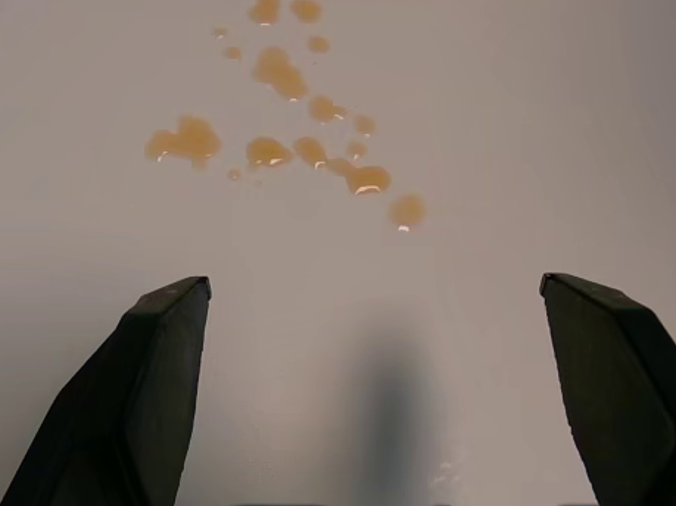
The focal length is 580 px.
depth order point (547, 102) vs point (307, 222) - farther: Point (547, 102)
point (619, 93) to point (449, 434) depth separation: 83 millimeters
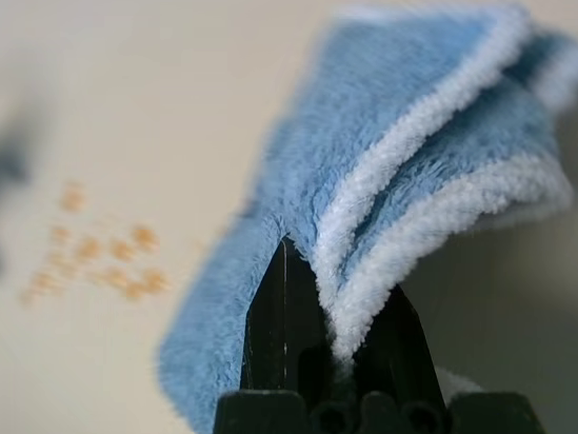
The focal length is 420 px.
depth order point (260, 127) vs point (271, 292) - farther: Point (260, 127)
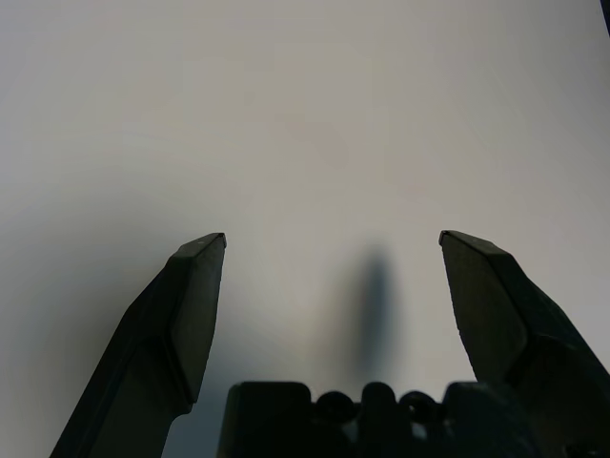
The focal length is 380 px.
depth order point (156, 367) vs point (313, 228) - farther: Point (313, 228)
